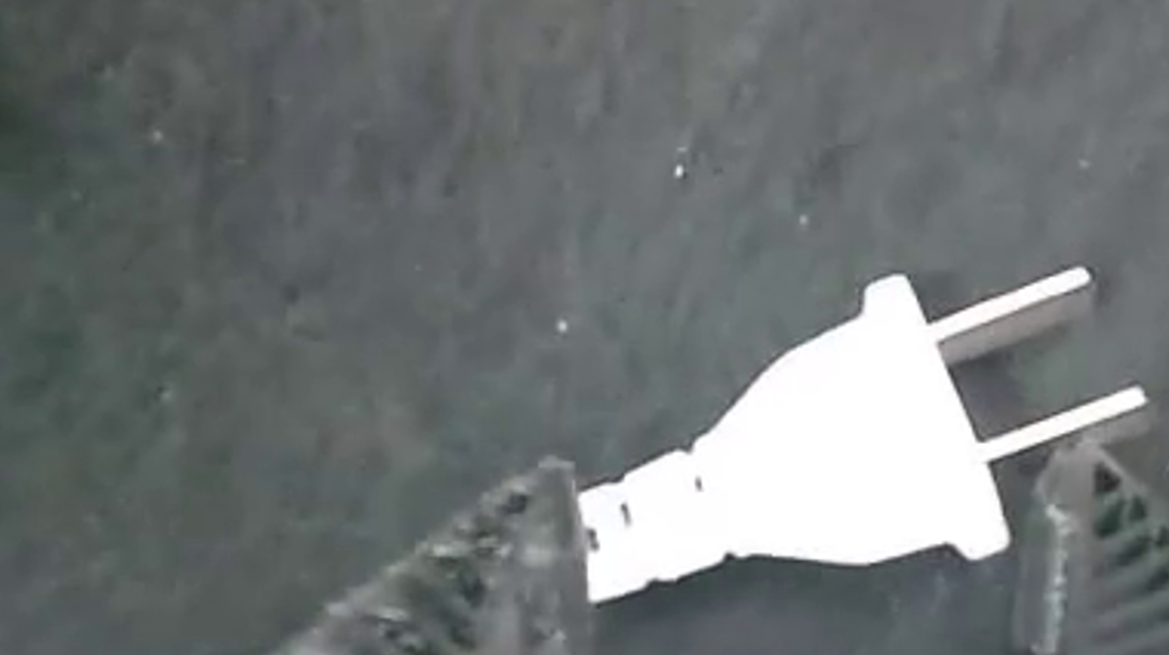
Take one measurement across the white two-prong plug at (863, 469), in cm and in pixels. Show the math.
Physical size ≈ 2.3 cm
Endpoints: (848, 320), (874, 565)
Size in pixels = sqrt((874 - 848)^2 + (565 - 320)^2) = 246 px
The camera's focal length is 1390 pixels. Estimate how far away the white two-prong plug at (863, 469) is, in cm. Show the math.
Distance from the camera = focal length * physical size / size in pixels = 1390 * 2.3 / 246 = 13.0 cm
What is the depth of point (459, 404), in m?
0.131
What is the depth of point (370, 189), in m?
0.128
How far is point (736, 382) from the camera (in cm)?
13.3
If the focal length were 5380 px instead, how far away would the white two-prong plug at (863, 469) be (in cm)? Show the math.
Distance from the camera = focal length * physical size / size in pixels = 5380 * 2.3 / 246 = 50.3 cm
